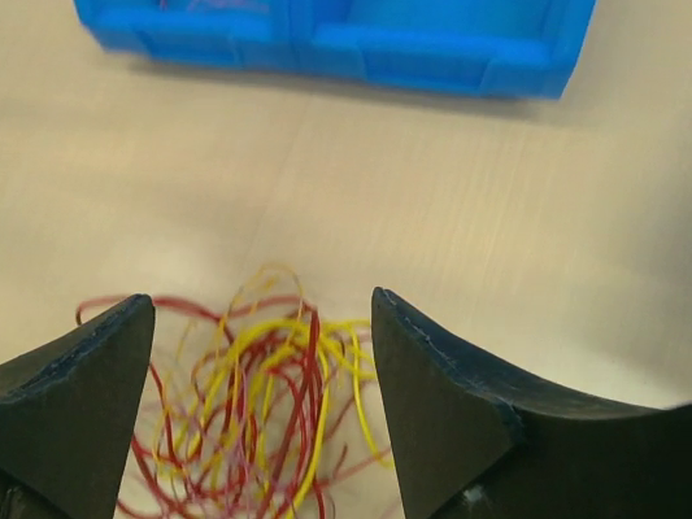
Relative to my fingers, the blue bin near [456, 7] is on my right.
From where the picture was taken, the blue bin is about 34.3cm away.
